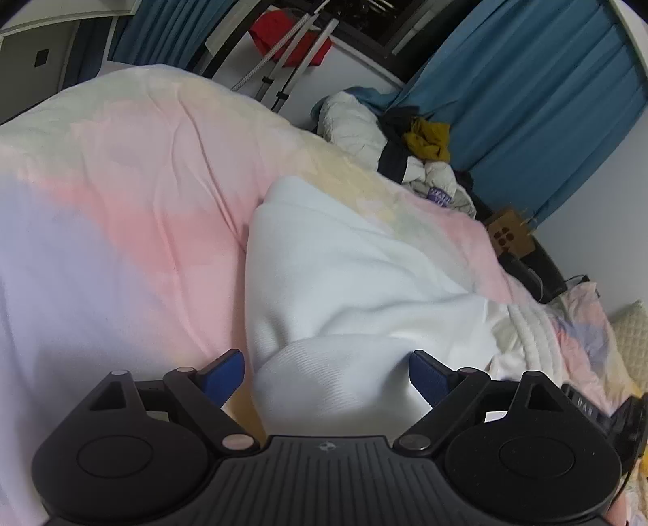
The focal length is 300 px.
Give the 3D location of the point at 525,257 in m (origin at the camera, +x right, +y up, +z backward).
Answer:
(1.252, 0.165, -1.620)

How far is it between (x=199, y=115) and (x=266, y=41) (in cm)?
104.2

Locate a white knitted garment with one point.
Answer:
(344, 275)

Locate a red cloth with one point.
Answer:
(292, 36)

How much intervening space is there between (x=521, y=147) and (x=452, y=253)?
4.923 ft

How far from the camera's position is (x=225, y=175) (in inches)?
12.54

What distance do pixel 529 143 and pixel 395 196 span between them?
1552 mm

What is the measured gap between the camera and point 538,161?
4.924ft

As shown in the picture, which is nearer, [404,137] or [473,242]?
[473,242]

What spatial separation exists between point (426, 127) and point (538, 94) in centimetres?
92.5

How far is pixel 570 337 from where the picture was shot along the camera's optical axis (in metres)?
0.876

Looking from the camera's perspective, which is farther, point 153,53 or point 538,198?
point 538,198

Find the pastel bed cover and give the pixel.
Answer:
(134, 211)

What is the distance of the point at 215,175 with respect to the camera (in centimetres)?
30.8

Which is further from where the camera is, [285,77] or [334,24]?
[285,77]

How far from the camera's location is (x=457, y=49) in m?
1.029

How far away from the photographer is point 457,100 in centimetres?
125.3

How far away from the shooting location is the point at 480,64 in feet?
3.594

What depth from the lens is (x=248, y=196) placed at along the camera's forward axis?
324 millimetres

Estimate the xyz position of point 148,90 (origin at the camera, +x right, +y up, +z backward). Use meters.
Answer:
(-0.269, 0.290, -0.322)
